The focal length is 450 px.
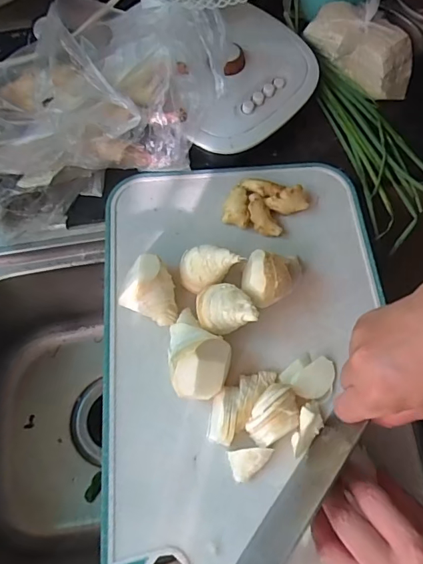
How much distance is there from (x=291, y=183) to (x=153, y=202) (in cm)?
15.7

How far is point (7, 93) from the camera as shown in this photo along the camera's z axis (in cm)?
45.9

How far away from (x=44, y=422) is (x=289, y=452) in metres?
0.35

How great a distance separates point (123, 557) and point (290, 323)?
0.781 ft

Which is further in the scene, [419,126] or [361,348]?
[419,126]

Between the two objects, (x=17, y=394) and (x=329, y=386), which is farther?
(x=17, y=394)

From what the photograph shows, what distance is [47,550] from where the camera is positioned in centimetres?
51.2

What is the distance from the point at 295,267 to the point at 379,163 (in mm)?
184

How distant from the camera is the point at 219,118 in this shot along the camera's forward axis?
0.49m

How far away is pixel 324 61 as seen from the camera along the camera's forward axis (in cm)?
54.6

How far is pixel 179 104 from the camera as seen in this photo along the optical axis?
0.46 meters

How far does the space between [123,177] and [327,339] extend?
0.28 metres

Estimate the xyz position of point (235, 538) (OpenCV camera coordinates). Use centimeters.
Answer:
(2.0, 20.5, 37.8)

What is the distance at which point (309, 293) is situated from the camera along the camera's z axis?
45.7 centimetres

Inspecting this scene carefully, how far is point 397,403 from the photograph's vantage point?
305mm

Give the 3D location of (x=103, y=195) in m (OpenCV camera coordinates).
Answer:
(-0.118, -0.095, 0.499)

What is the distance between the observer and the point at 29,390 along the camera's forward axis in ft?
1.99

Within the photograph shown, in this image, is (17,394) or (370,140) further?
(17,394)

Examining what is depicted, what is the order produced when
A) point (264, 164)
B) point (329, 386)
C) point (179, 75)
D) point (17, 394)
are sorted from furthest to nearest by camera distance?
point (17, 394), point (264, 164), point (179, 75), point (329, 386)

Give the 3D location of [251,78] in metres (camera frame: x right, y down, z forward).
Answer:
(0.046, -0.234, 0.508)

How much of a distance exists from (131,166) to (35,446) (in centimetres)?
36.0

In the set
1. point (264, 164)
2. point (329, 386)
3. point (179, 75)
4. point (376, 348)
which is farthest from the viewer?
point (264, 164)

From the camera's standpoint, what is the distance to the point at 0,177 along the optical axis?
1.573ft
